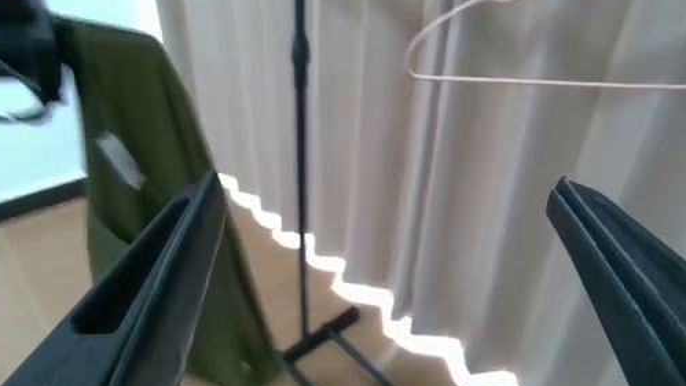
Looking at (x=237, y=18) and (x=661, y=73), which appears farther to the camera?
(x=237, y=18)

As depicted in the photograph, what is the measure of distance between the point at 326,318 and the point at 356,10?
79.5 centimetres

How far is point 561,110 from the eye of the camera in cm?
71.6

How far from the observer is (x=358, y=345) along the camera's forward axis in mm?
1153

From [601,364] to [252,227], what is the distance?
43.90 inches

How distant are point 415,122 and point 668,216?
1.602 feet

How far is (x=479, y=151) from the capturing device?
34.33 inches

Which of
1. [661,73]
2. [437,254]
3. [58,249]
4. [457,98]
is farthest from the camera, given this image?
[58,249]

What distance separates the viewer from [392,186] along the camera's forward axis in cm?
107.2

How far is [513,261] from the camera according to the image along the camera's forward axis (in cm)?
90.6

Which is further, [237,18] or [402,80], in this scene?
[237,18]

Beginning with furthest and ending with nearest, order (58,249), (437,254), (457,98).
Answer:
(58,249) → (437,254) → (457,98)

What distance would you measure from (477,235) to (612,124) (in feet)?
1.18

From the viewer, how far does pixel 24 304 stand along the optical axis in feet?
4.35

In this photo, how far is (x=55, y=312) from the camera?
51.00 inches

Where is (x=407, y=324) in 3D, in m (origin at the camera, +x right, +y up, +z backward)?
(0.179, -0.362, -1.201)

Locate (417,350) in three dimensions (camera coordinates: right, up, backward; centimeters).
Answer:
(19.5, -41.1, -113.3)

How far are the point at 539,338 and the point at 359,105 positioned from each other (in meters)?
0.67

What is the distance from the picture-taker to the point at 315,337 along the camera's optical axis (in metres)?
1.17

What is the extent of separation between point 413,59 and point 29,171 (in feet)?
5.35

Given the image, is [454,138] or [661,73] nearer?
[661,73]

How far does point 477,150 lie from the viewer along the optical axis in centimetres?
87.3

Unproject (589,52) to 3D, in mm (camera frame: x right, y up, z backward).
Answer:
(371, 211, -662)
